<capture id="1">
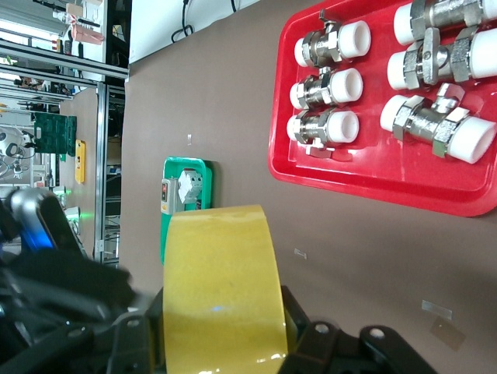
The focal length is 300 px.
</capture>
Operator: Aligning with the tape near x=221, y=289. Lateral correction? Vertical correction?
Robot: Left by 0.1cm / up by 2.4cm.
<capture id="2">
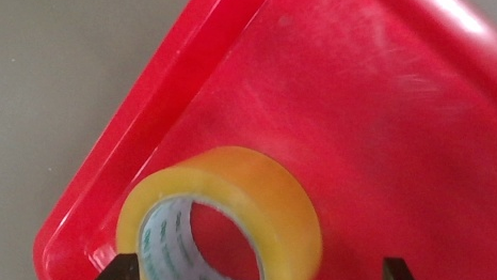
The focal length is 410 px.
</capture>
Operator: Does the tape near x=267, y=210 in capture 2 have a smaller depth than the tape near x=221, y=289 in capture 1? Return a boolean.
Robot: False
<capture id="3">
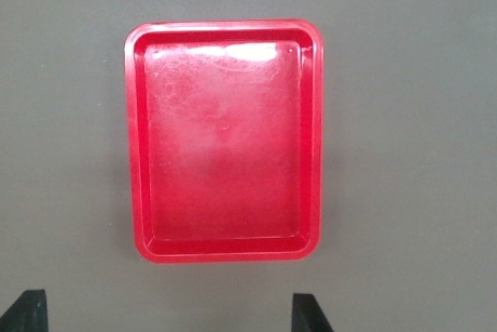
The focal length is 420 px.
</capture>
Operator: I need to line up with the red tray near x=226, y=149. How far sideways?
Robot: Right by 5.2cm.
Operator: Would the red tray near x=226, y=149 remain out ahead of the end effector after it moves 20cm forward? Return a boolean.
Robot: True
